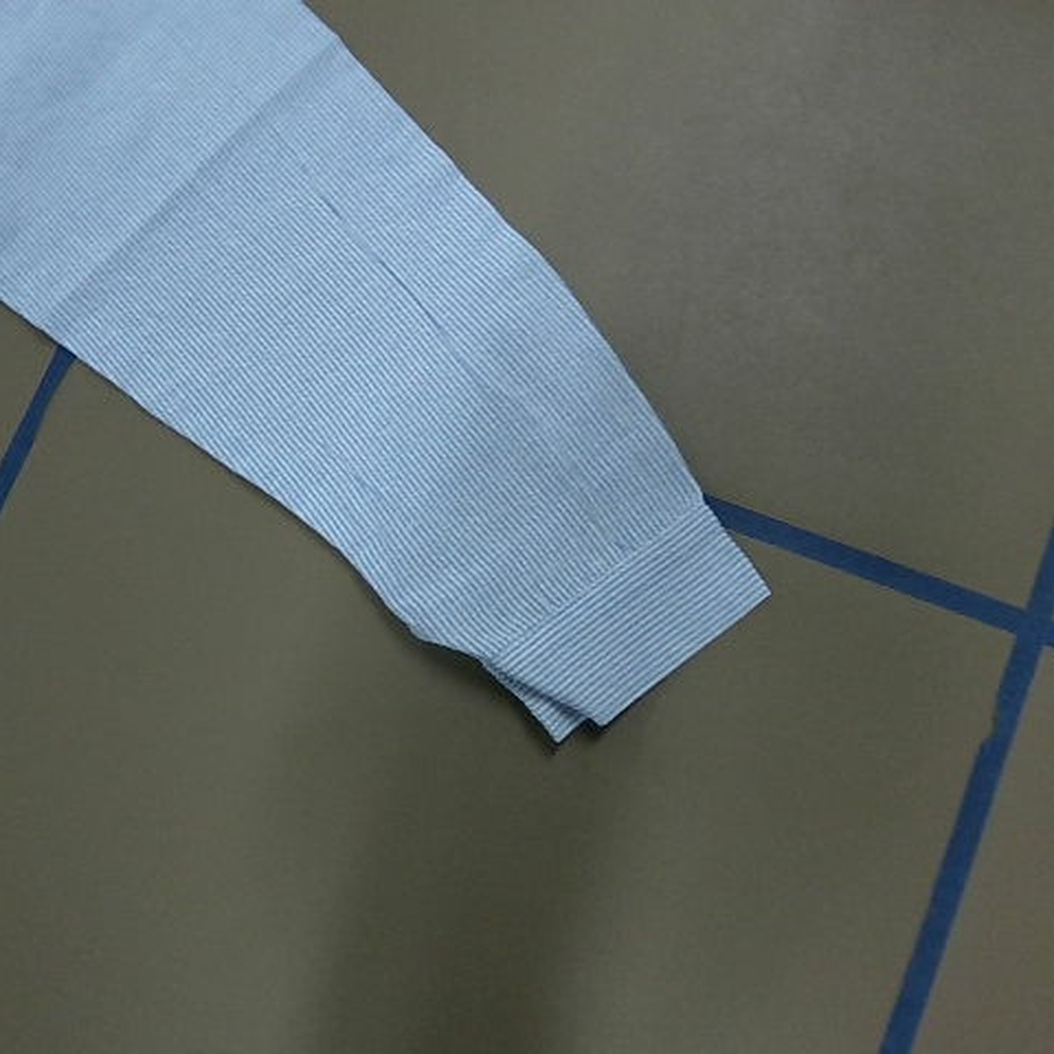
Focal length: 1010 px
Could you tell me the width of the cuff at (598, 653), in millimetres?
Probably around 43 mm.

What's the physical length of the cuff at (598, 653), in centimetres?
That's around 10.0 cm.

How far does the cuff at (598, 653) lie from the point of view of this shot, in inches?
Its depth is about 15.1 in.

